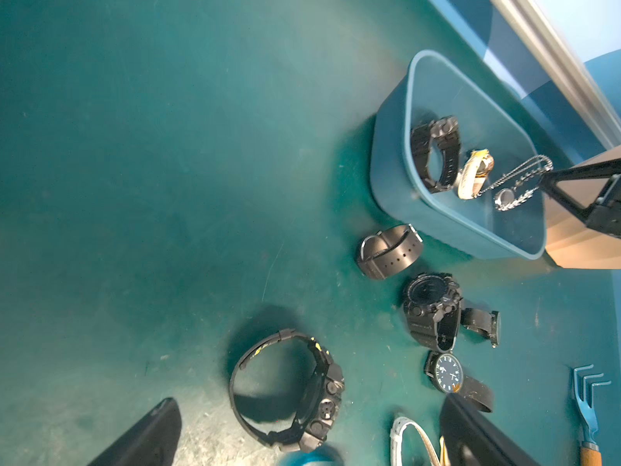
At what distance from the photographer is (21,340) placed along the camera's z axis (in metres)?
0.142

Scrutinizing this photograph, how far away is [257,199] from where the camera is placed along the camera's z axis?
0.220 m

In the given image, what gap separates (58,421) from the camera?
14.2 cm

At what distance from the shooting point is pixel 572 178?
0.873 feet

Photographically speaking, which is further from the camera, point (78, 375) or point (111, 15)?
point (111, 15)

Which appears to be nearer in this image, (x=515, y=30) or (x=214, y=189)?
(x=214, y=189)

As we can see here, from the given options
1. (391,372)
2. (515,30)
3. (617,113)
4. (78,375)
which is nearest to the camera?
(78,375)

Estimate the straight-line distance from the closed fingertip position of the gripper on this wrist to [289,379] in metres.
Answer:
0.127

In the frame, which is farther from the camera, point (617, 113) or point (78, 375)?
point (617, 113)

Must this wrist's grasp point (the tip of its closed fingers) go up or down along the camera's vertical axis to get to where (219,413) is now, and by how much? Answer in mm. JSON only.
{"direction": "down", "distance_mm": 65}

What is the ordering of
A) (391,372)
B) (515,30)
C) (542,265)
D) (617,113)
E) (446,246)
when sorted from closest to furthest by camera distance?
(391,372) < (446,246) < (515,30) < (542,265) < (617,113)

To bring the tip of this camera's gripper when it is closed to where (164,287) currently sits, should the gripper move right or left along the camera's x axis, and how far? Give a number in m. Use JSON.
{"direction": "left", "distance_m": 0.101}

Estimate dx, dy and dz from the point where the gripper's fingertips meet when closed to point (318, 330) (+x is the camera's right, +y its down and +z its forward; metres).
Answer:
(0.006, 0.026, 0.131)

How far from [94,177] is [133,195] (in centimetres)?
2.4

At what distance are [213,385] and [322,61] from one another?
300 millimetres

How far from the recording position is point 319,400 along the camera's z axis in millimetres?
167

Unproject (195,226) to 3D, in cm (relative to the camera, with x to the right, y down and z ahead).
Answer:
(-8.6, -0.4, 19.4)

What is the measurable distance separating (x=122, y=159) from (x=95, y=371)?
0.128 meters

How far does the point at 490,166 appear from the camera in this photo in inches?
13.38

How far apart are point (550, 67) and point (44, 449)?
0.667 metres

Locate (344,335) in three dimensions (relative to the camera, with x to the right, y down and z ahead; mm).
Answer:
(31, 88, 235)

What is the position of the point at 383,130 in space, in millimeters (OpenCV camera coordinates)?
(72, -94, 261)

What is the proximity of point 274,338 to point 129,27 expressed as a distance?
0.240 meters

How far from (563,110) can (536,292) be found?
319mm

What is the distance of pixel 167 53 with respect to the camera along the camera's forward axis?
0.209 metres

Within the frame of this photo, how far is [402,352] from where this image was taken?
0.261m

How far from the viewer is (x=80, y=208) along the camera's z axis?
0.543 feet
